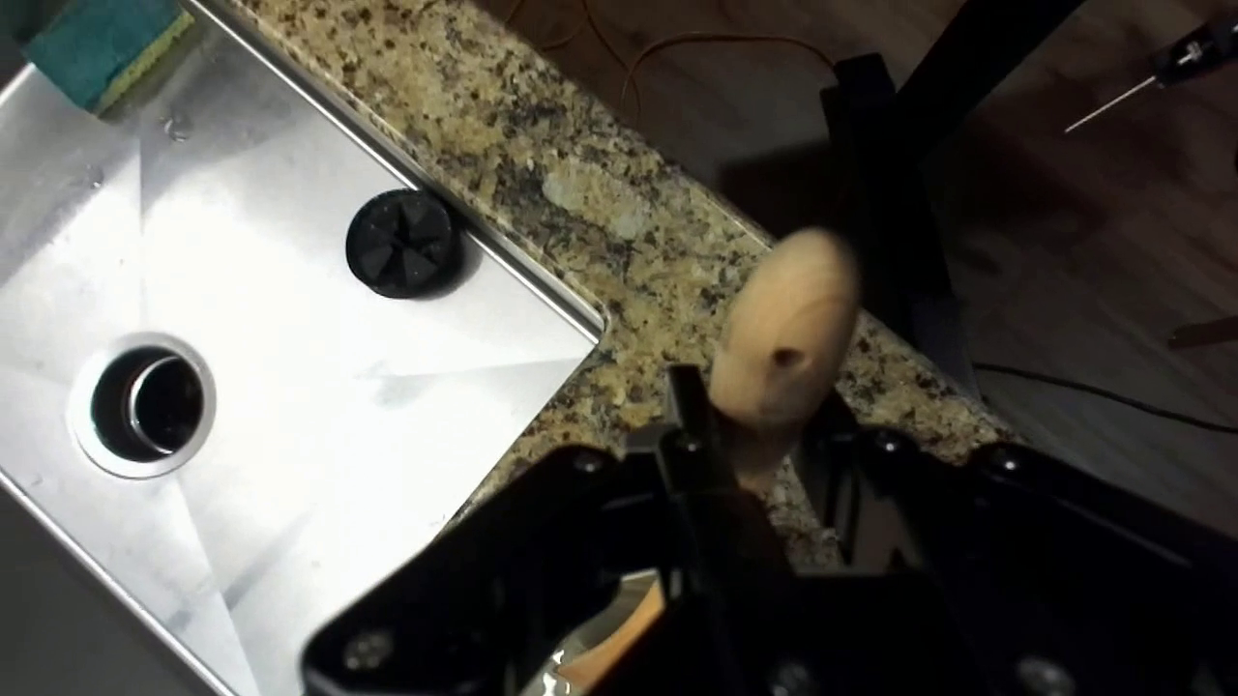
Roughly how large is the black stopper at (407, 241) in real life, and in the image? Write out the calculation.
True size ≈ 8.2 cm
Opposite edges: (351, 270), (450, 221)
Size in the image = sqrt((450 - 351)^2 + (270 - 221)^2) = 110 px
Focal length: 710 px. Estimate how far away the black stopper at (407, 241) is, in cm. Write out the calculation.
Distance from the camera = focal length * true size / size in the image = 710 * 8.2 / 110 = 52.9 cm
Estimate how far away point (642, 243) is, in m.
0.39
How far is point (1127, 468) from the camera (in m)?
1.18
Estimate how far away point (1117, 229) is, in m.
1.21
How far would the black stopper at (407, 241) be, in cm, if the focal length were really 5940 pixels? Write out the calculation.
Distance from the camera = focal length * true size / size in the image = 5940 * 8.2 / 110 = 442.8 cm
